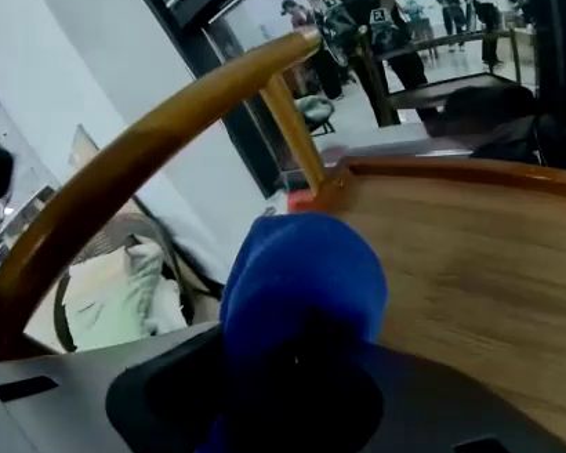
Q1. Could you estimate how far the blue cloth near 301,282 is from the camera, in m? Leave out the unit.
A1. 0.083

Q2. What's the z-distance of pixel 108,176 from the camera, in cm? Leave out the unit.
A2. 6.9

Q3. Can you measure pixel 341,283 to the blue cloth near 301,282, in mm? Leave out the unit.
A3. 16

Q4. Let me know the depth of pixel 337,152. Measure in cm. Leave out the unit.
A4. 78.4

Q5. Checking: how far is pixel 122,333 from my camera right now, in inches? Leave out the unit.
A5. 14.0

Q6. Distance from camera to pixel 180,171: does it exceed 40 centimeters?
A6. yes

